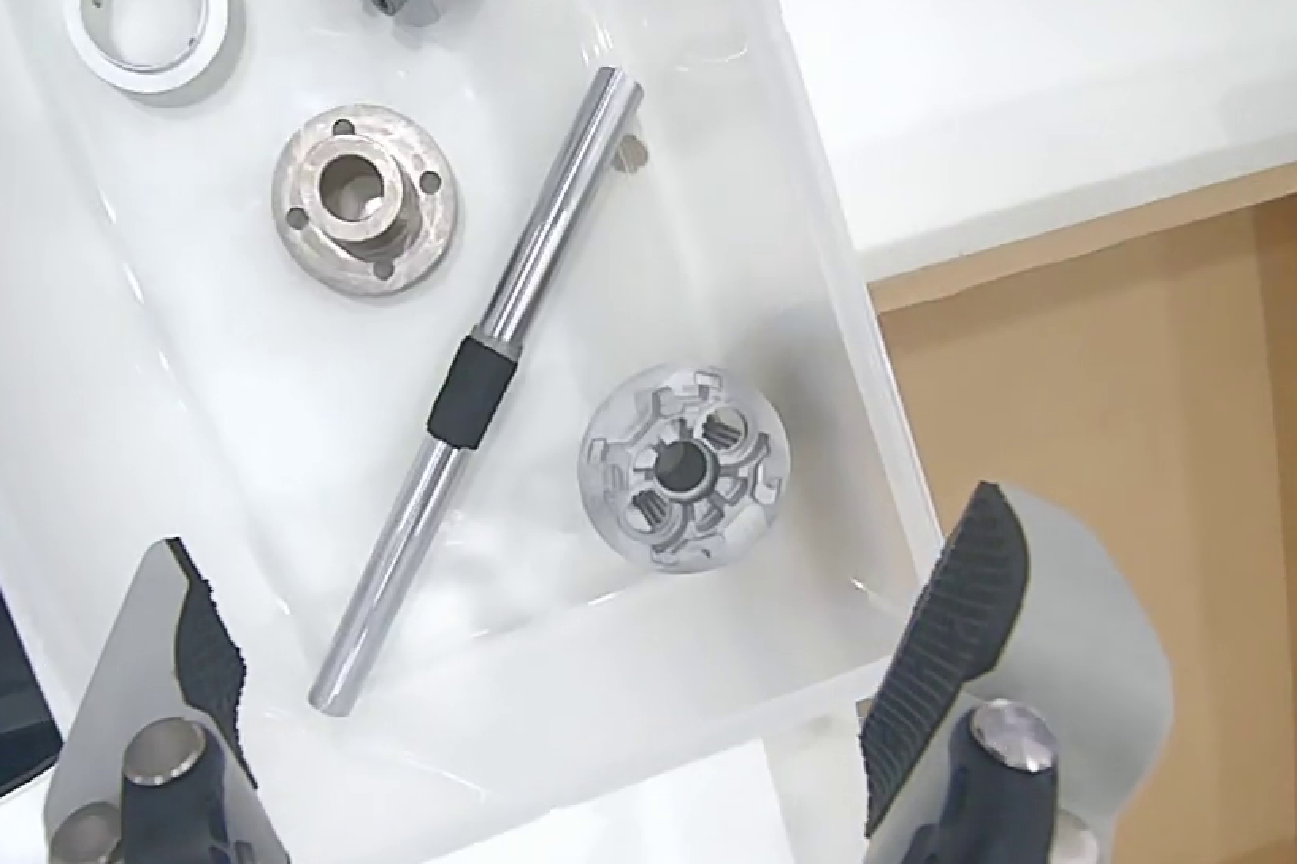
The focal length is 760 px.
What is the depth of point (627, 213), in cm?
25.5
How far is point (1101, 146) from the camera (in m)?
0.258
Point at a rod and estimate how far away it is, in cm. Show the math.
Pixel: (503, 324)
Edge pixels: (324, 712), (620, 70)
Apparent span = sqrt((620 - 324)**2 + (712 - 70)**2) = 707 px
True span ~ 23.6 cm
Distance = focal length * true span / apparent span = 760 * 23.6 / 707 = 25.4 cm
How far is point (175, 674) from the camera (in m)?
0.093
